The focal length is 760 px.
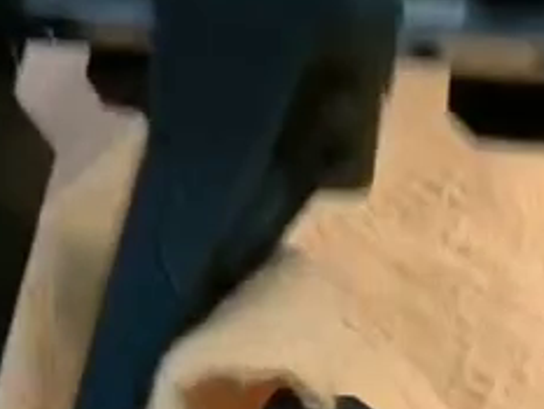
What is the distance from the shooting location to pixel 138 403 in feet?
0.299

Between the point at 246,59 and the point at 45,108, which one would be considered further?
the point at 45,108

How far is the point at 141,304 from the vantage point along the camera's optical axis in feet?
0.303

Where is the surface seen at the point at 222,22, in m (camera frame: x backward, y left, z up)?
(-0.096, 0.006, 0.022)

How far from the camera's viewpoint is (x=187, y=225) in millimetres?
93

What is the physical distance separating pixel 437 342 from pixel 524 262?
0.041 m

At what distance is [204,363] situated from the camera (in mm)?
93

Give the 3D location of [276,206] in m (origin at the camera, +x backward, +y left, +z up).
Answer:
(-0.114, -0.001, -0.001)

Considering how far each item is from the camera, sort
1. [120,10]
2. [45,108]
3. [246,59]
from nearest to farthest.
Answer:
[246,59]
[120,10]
[45,108]

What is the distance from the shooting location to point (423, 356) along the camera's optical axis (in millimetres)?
198

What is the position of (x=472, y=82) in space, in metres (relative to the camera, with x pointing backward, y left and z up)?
(-0.134, -0.034, 0.020)

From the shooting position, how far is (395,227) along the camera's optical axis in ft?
0.722

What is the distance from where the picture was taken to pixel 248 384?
0.321ft

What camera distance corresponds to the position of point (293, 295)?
0.357 ft

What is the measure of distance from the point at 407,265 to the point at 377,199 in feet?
0.074

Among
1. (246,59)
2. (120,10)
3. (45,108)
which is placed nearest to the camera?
(246,59)

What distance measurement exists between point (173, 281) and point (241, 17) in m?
0.033

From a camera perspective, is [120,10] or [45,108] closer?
[120,10]

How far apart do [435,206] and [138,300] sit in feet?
0.492

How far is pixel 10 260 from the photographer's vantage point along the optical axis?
0.383 feet

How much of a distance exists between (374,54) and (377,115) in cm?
1.7
